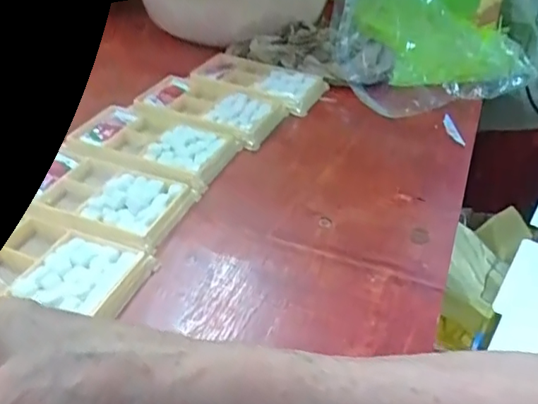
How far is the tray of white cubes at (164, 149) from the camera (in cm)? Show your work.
Edge pixels: (85, 122), (224, 167)
True span ≈ 12.5 cm
Span in pixels = √((224 - 85)² + (167 - 122)²) = 146 px
Focal length ≈ 560 px
Distance from the camera = focal length × true span / span in pixels = 560 × 12.5 / 146 = 47.9 cm
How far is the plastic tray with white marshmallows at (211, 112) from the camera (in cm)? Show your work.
Edge pixels: (135, 99), (288, 113)
True span ≈ 14.6 cm
Span in pixels = √((288 - 135)² + (113 - 99)²) = 154 px
Distance from the camera = focal length × true span / span in pixels = 560 × 14.6 / 154 = 53.1 cm
